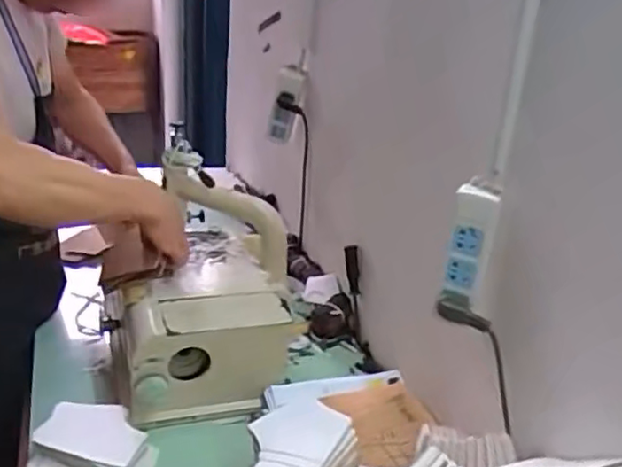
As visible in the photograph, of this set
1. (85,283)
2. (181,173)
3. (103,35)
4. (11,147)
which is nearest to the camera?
(11,147)

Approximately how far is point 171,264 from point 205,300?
7.3 centimetres

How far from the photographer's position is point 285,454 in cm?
70.8

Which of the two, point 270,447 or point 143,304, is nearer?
point 270,447

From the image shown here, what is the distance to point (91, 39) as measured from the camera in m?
2.681

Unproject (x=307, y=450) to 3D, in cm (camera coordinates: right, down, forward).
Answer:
(-0.4, 24.3, 70.4)

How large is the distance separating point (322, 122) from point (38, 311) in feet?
2.413

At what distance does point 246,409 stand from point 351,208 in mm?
721

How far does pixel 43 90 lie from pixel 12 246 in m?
0.245

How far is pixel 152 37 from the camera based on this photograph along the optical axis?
109.16 inches

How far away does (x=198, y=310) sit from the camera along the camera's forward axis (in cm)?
90.9

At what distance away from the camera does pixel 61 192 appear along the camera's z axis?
0.718 meters

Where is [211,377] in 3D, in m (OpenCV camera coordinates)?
(-0.141, 0.203, 0.885)

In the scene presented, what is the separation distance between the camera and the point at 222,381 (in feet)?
2.926

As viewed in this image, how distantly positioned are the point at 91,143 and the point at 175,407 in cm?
55.1

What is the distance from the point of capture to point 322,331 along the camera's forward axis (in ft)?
3.626

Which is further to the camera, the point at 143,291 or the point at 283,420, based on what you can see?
the point at 143,291

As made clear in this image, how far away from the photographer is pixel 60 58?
100.4 centimetres

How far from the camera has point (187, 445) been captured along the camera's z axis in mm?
838

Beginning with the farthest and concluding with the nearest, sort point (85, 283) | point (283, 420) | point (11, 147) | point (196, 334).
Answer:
point (85, 283) > point (196, 334) > point (283, 420) > point (11, 147)

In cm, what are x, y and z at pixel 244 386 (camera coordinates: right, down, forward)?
(-9.5, 22.1, 90.5)

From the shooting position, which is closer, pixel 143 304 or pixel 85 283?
pixel 143 304

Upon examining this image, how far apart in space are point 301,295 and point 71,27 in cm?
191.9
